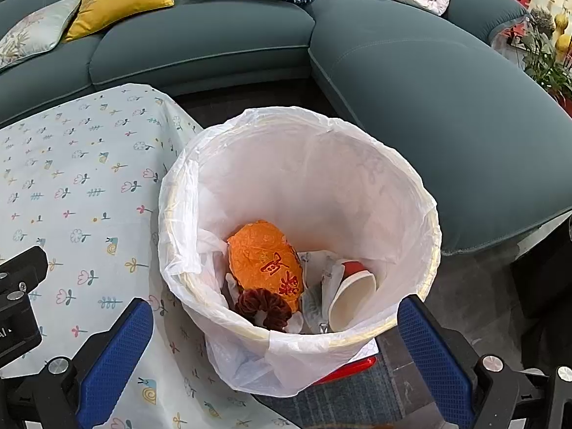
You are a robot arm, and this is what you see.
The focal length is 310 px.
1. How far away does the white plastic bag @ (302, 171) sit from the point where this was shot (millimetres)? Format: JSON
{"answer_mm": 371}
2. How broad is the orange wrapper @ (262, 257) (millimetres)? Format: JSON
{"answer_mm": 86}
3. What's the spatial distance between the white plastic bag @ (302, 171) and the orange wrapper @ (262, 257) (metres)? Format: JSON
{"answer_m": 0.123}
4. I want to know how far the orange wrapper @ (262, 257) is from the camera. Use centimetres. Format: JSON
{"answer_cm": 39.6}
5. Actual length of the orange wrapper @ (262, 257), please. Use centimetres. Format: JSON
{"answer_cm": 12.6}
